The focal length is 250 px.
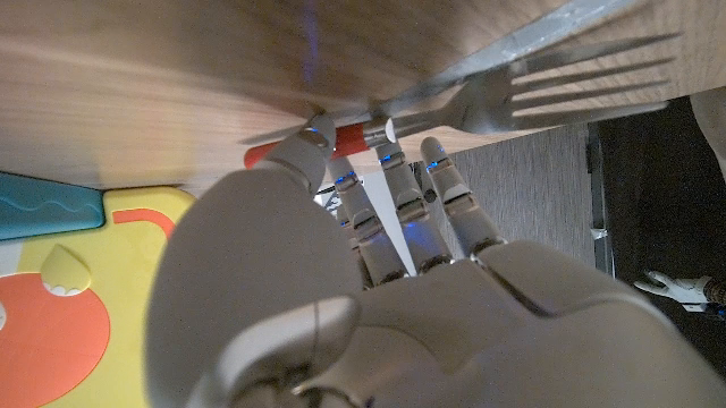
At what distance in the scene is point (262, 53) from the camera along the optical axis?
0.252ft

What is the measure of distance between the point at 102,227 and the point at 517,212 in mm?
1698

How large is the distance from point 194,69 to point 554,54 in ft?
0.440

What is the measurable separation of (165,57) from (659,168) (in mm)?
1652

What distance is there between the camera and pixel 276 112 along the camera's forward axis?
125 mm

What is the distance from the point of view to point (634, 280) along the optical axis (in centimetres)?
115.2

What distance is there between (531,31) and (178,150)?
19.6 centimetres

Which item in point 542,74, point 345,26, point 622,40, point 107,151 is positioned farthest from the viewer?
point 107,151

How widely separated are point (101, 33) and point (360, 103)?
9.1cm

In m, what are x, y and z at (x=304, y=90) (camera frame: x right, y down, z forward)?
(-0.023, -0.047, 0.104)

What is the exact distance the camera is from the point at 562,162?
1.264m

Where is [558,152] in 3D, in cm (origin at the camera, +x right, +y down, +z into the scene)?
(100.0, -27.9, 127.0)

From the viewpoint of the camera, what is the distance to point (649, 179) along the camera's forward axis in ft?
3.542

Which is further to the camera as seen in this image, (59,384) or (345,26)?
(59,384)

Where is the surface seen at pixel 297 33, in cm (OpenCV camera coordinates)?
(-1.7, -4.6, 7.0)

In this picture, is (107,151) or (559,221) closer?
(107,151)

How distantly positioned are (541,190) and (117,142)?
164.9cm

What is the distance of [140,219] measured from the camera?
11.27 inches

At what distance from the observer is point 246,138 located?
0.160 metres

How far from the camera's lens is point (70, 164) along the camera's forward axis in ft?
0.553

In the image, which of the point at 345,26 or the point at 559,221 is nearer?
the point at 345,26

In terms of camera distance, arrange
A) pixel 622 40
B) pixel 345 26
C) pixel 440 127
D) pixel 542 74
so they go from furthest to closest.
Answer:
1. pixel 440 127
2. pixel 542 74
3. pixel 622 40
4. pixel 345 26

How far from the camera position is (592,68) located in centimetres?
12.2
